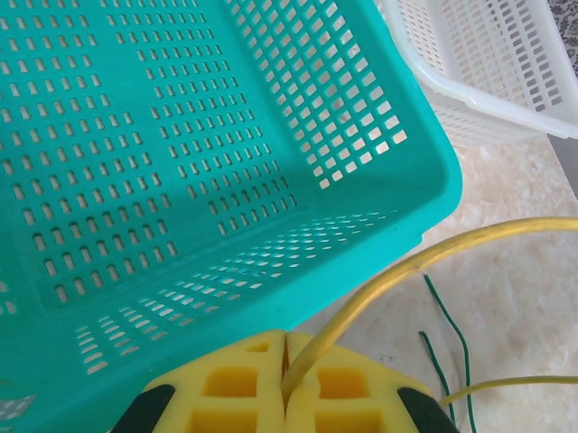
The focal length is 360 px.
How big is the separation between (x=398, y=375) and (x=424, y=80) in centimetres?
20.0

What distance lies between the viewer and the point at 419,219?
0.592ft

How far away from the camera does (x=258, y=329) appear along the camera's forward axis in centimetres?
12.4

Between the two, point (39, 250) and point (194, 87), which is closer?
point (39, 250)

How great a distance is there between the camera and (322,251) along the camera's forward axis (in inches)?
6.46

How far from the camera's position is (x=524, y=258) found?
402mm

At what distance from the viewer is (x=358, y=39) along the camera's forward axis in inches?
8.75

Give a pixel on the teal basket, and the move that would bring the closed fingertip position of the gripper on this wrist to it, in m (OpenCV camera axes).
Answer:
(433, 180), offset (0.087, -0.057, 0.113)

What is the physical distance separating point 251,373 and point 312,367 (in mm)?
12

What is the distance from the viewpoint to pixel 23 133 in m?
0.200

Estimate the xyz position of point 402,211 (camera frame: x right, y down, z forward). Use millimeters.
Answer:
(63, -4, 186)

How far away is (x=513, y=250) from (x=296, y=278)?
0.362m

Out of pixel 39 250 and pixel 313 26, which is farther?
pixel 313 26

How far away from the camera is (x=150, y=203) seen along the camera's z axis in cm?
22.4

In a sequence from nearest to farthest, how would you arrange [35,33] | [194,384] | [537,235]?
[194,384] → [35,33] → [537,235]

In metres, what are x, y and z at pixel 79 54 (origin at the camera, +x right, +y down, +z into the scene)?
(-0.132, -0.108, 0.229)

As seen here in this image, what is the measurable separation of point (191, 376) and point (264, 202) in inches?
7.77

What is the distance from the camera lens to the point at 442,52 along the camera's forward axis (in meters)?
0.441
